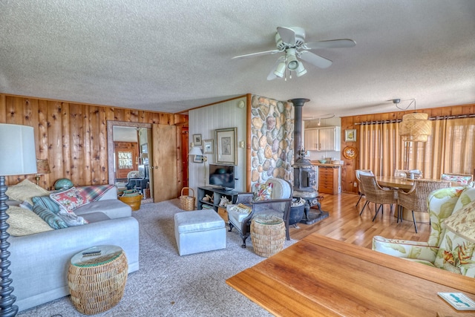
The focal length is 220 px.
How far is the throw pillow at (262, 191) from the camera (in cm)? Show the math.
Opposite edges: (253, 192), (272, 192)
Real span ≈ 29.7 cm
Apparent span = 272 - 253 = 19 px
Distance = focal length * real span / apparent span = 220 * 29.7 / 19 = 343.9 cm
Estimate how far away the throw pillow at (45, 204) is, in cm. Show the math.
Opposite edges: (32, 198), (59, 209)
Real span ≈ 40.4 cm
Apparent span = sqrt((59 - 32)^2 + (209 - 198)^2) = 29 px
Distance = focal length * real span / apparent span = 220 * 40.4 / 29 = 306.5 cm
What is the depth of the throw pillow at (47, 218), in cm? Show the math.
Opposite edges: (36, 205), (63, 228)
Real span ≈ 34.7 cm
Apparent span = sqrt((63 - 36)^2 + (228 - 205)^2) = 35 px
Distance = focal length * real span / apparent span = 220 * 34.7 / 35 = 218.1 cm
